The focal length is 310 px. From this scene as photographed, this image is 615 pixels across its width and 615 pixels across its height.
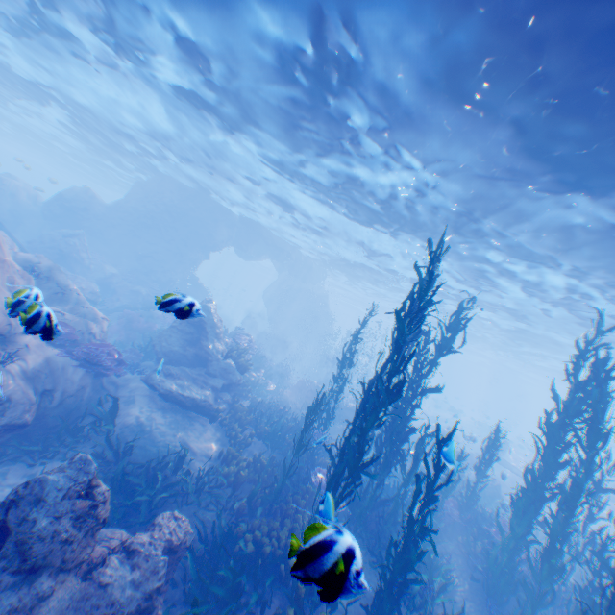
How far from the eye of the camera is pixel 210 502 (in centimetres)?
814

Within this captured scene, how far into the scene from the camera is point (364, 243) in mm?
22984

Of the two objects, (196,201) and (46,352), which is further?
(196,201)

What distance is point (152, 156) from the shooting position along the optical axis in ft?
80.5

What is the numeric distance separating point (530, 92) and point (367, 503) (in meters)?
11.6

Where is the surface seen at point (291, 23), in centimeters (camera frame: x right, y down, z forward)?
(-42, -745, 806)

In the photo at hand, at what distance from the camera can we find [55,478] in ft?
15.6

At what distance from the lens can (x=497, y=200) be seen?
11469mm

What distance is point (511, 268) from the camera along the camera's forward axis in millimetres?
16484

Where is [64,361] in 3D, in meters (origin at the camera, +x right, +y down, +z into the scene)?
(-7.48, 1.67, 9.48)

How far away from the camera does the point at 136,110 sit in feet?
57.3

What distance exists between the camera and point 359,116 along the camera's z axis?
10312 millimetres

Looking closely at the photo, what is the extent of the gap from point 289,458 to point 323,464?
6.36ft

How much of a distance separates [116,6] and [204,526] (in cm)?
1606

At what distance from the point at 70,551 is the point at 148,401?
21.8 ft

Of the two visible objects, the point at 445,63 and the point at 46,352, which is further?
the point at 46,352

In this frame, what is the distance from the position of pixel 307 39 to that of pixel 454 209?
8648 mm

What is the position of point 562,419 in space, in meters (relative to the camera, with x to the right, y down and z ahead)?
(7.13, 3.13, 8.59)

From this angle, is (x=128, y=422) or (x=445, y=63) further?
(x=128, y=422)

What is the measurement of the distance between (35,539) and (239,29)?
1238 centimetres

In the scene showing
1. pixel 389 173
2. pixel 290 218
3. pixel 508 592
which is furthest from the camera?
pixel 290 218

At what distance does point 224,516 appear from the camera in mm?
8320

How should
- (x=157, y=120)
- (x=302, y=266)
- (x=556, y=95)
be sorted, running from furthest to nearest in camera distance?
1. (x=302, y=266)
2. (x=157, y=120)
3. (x=556, y=95)
